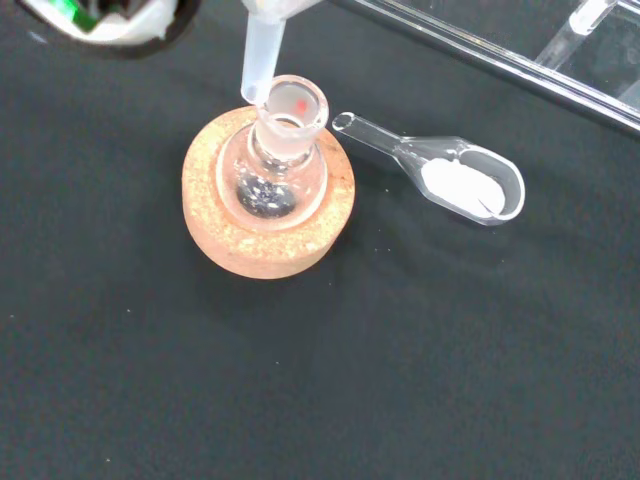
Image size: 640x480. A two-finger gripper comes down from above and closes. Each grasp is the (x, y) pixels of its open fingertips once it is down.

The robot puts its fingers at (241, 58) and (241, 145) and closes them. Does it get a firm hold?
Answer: No

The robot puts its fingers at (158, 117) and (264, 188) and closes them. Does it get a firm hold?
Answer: No

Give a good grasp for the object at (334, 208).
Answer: [[223, 41], [329, 106]]

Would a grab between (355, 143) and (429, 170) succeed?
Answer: No

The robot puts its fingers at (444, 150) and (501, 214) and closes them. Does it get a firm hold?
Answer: No

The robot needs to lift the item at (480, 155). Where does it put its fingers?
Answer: [[432, 126], [515, 240]]

